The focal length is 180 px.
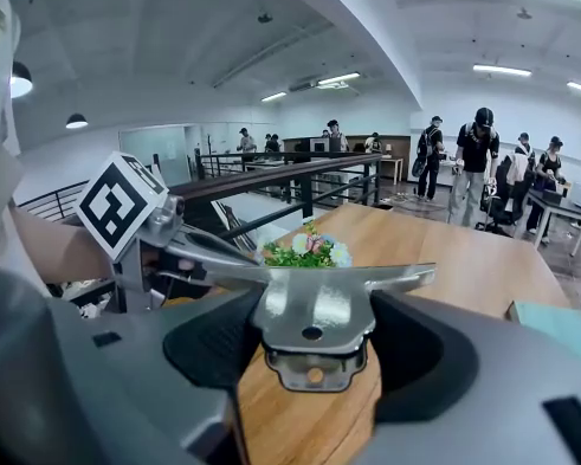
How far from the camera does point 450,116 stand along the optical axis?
2.810m

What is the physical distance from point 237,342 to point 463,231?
3.001 ft

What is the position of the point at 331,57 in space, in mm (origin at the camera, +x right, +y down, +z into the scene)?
(883, -4227, 2995)

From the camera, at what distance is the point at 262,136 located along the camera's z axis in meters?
5.773

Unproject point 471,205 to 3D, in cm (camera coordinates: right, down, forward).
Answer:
(233.5, -26.8, 160.1)

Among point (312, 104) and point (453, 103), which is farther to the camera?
point (312, 104)

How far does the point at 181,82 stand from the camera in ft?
13.107

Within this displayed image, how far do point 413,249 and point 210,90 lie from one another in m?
7.102

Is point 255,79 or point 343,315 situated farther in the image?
point 255,79

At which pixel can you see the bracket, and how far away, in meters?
[315,307], 0.086 meters

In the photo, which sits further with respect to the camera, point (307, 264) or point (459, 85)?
point (459, 85)

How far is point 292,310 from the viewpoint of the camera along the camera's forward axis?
0.086m

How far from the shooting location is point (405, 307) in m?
0.063

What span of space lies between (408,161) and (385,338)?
5.776 m

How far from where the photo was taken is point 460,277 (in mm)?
369

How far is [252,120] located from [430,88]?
5782mm

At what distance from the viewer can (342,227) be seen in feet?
2.376

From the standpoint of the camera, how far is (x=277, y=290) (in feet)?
0.321
